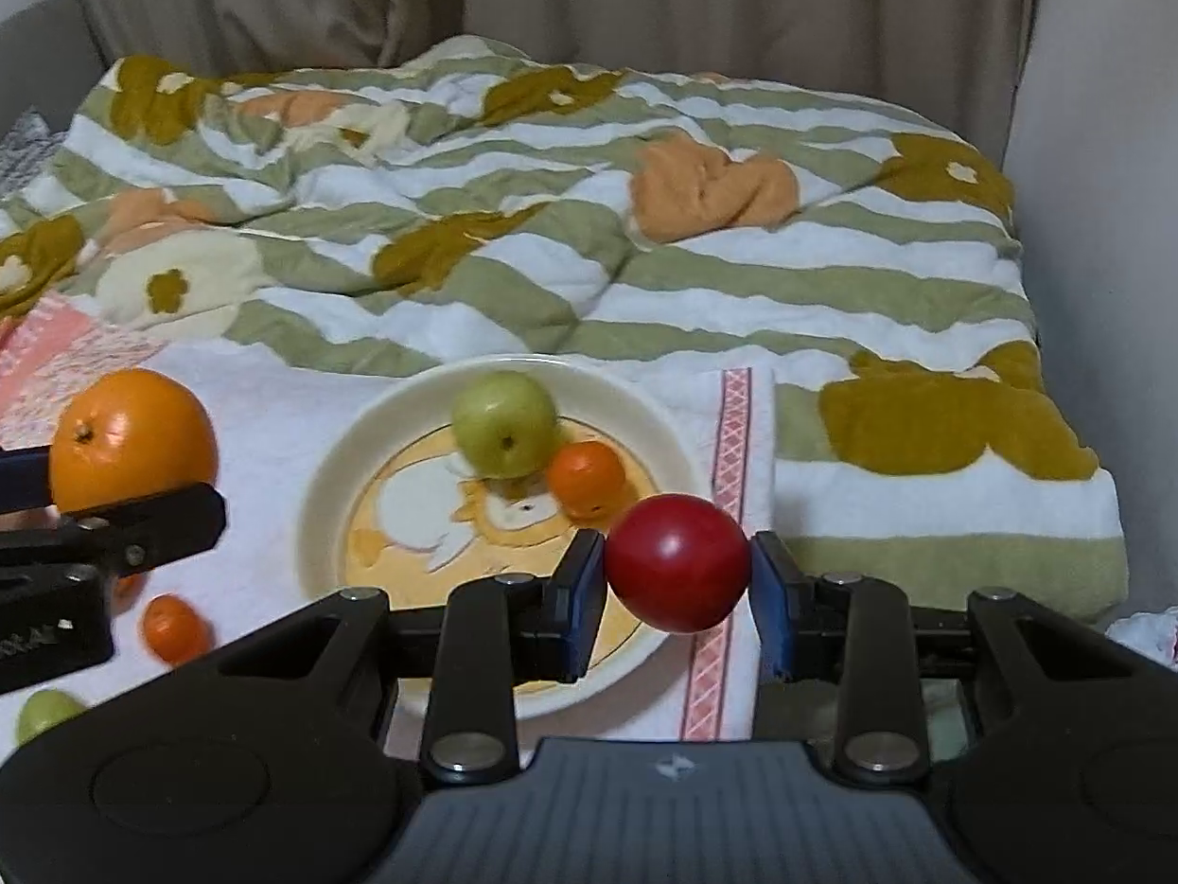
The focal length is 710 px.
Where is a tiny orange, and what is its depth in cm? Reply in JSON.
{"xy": [586, 474], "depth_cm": 32.1}
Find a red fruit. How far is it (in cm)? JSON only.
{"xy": [675, 556], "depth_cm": 13.1}
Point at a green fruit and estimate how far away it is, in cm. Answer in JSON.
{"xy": [507, 435], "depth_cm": 32.8}
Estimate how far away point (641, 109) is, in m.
1.060
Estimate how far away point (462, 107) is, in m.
1.076
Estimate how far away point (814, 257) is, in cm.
80.9
